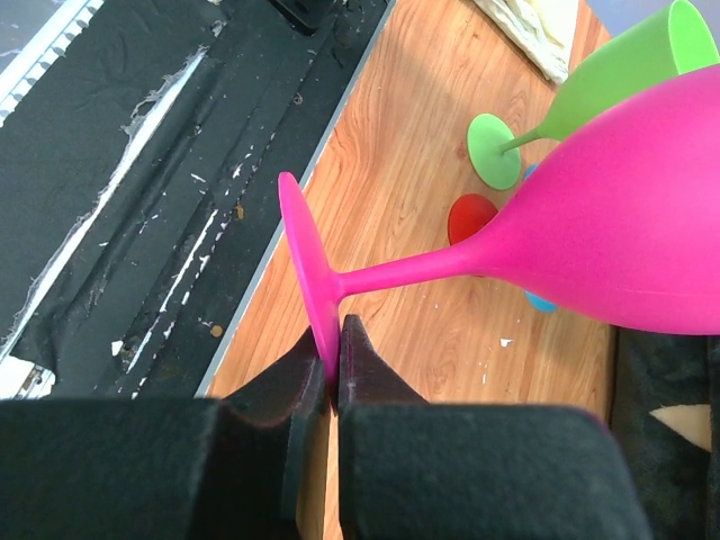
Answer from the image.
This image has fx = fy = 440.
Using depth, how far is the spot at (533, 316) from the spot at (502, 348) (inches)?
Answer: Approximately 2.2 inches.
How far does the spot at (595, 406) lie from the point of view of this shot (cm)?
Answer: Approximately 45.3 centimetres.
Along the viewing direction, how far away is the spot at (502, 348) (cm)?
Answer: Approximately 38.5 centimetres.
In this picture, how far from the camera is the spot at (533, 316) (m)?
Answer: Approximately 0.416 metres.
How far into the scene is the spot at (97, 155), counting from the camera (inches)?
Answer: Approximately 9.0 inches.
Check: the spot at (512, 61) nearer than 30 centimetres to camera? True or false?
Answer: False.
